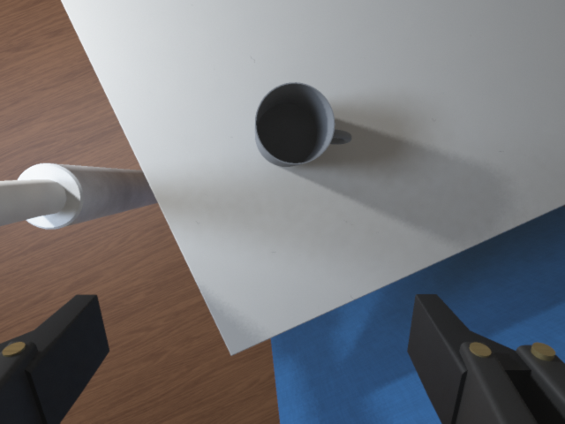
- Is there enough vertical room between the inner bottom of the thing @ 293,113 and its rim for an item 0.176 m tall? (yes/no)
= no
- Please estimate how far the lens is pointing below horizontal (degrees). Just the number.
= 83
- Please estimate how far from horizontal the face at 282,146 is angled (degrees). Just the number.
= 0
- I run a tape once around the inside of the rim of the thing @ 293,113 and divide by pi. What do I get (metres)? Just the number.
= 0.090
